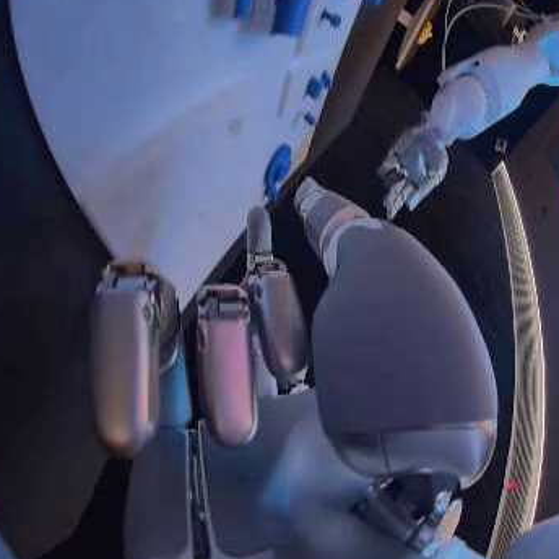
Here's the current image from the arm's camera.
[INFO] depth reading for point (177, 122) (mm): 128
[INFO] depth order point (254, 73) vs point (140, 171) - farther: point (254, 73)
[INFO] point (506, 303) distance from lens (mm): 1169
